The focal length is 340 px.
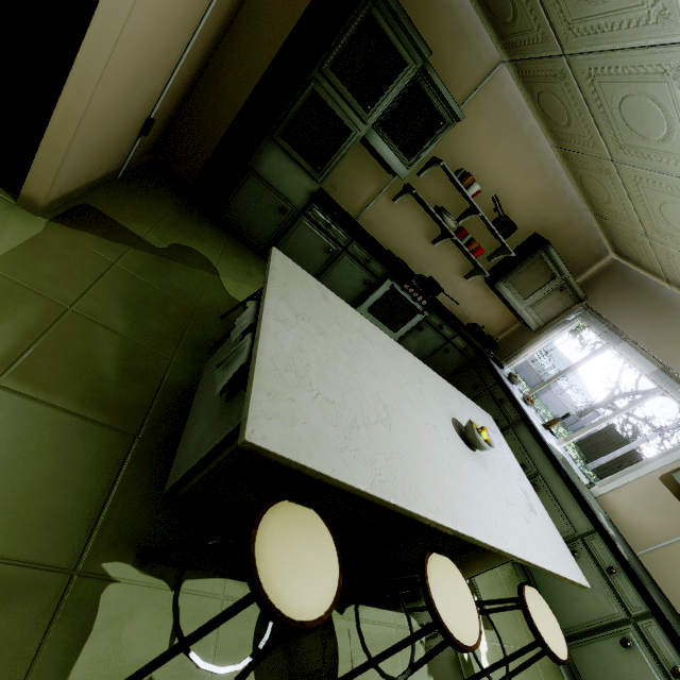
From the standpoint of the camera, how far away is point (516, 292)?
432 cm

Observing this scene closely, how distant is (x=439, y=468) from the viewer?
54.7 inches

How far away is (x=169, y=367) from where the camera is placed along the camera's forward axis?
1778 mm

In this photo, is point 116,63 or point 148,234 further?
point 148,234

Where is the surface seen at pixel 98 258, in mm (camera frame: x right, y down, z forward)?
(-1360, -457, 1913)

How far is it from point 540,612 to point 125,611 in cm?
170

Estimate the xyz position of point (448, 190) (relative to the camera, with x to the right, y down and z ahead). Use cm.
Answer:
(121, -166, 378)

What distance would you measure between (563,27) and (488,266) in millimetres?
2476

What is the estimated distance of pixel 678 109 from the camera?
1.98m

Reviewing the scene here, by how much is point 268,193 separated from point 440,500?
2895mm

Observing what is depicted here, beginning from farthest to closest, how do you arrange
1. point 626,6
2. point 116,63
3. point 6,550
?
point 626,6
point 116,63
point 6,550

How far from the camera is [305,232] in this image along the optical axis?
338cm

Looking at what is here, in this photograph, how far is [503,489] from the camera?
177 cm

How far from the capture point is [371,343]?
1.77m

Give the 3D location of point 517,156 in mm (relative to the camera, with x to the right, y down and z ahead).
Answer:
(1907, -1964, 3643)

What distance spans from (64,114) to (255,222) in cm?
178

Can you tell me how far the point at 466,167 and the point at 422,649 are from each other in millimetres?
4055

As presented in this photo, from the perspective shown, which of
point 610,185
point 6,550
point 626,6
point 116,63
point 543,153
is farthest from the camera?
point 543,153

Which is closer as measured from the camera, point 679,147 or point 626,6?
point 626,6

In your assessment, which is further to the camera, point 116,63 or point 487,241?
point 487,241

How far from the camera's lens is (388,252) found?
4070 millimetres

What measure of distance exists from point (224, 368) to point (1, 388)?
2.55ft

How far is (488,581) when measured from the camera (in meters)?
2.62
